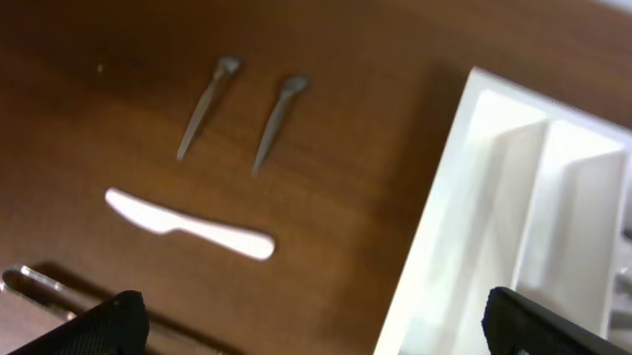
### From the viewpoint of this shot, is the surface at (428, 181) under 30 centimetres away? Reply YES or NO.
NO

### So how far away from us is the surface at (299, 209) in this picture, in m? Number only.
0.358

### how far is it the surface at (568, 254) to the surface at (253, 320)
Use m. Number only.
0.317

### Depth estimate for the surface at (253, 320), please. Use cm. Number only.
32.1

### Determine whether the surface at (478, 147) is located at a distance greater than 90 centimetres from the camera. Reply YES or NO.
NO

